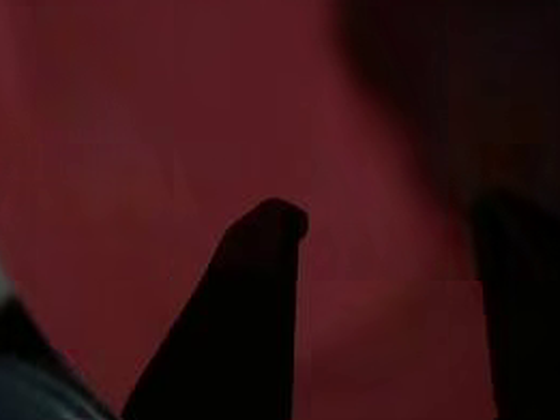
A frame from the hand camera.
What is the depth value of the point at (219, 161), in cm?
Roughly 19.9 cm
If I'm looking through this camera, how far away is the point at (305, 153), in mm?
Roughly 178 mm
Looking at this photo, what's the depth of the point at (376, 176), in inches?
Roughly 6.6 in
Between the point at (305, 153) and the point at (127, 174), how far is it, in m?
Roughly 0.069 m
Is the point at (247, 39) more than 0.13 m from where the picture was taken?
Yes
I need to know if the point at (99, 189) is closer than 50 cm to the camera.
Yes
